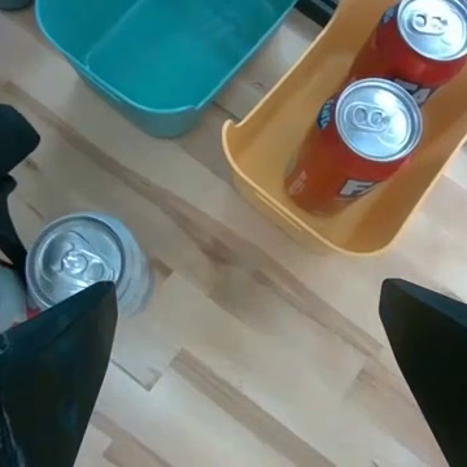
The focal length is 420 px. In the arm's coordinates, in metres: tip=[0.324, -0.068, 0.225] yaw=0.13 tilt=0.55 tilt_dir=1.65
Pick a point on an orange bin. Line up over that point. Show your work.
Orange bin: pixel (260, 143)
Where the gripper would land: (222, 310)
Error right in the image ≈ 0.032 m
Error up in the image ≈ 0.145 m
Image right, in the arm's axes = (cos(yaw), sin(yaw)) = (cos(0.13), sin(0.13)) = (0.992, 0.130)
Image up, in the arm's axes = (-sin(yaw), cos(yaw)) = (-0.130, 0.992)
Move = error right × image right + error up × image up = 0.032 × (0.992, 0.130) + 0.145 × (-0.130, 0.992) = (0.013, 0.148) m
Target = tip + move = (0.324, -0.068) + (0.013, 0.148) = (0.337, 0.080) m
Distance to move = √(0.013² + 0.148²) = 0.149 m
Lined up to begin with (within 0.02 m)? 0.149 ≥ 0.02, so no
